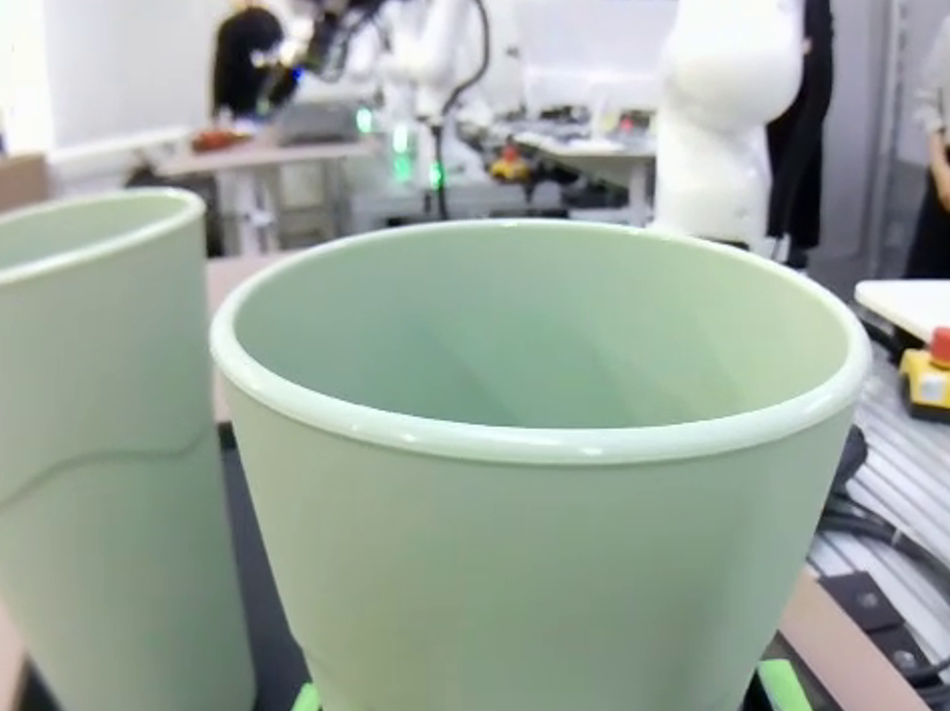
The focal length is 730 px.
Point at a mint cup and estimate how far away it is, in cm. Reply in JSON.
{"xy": [540, 447], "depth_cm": 5.4}
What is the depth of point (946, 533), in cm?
54.3
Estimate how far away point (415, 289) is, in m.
0.109
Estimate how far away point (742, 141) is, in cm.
57.2
